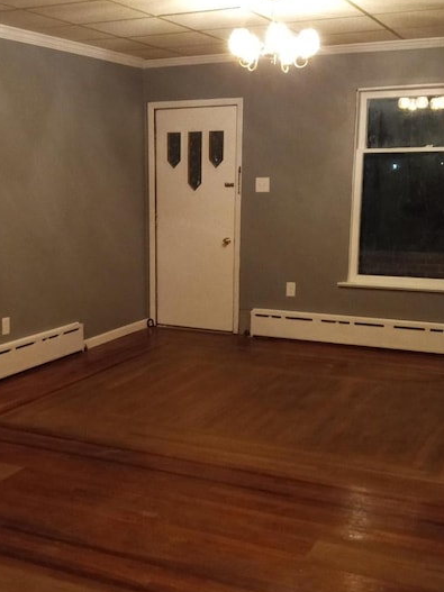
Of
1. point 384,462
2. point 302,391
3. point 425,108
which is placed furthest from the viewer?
point 425,108

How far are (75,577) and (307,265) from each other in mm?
4305

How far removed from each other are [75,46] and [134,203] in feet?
5.10

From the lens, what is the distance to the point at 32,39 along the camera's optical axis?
5.33m

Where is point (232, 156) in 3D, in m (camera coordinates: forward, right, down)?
(6.67, 0.08, -1.23)

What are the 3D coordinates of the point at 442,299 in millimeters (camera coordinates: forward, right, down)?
(6161, 1780, 34)

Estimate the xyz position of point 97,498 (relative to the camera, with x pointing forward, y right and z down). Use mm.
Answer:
(3335, -574, 932)

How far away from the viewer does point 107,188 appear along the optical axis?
6.41 metres

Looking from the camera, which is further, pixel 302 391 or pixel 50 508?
pixel 302 391

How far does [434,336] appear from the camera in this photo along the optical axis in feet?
20.3

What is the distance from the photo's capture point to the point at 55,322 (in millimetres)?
5838

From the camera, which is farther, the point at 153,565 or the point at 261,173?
the point at 261,173

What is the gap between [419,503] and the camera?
11.1 ft

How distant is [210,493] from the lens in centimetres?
342

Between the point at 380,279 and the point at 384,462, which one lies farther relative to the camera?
the point at 380,279

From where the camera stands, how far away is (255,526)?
10.2 feet

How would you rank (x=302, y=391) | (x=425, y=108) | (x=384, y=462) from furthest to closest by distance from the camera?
1. (x=425, y=108)
2. (x=302, y=391)
3. (x=384, y=462)

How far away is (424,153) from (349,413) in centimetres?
261

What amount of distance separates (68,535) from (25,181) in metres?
3.14

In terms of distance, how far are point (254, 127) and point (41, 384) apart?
2.96m

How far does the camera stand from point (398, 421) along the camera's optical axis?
449 cm

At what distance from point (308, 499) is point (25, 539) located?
4.22ft

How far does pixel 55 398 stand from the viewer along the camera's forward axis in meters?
4.83
